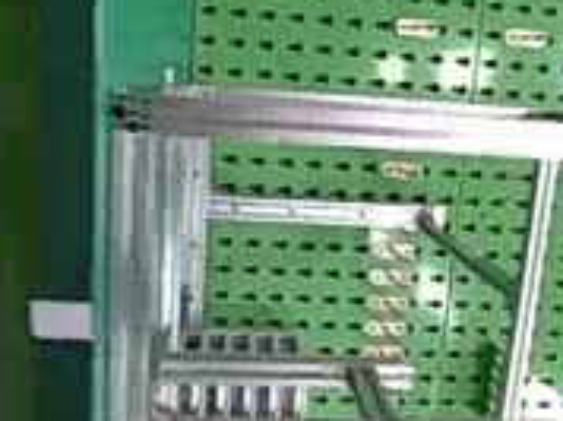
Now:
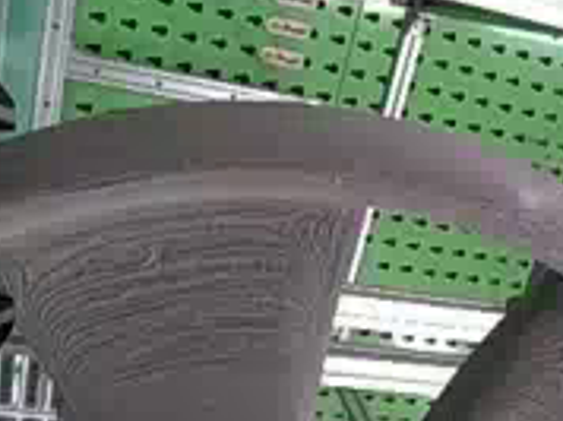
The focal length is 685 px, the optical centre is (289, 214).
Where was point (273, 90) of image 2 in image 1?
[397, 201]
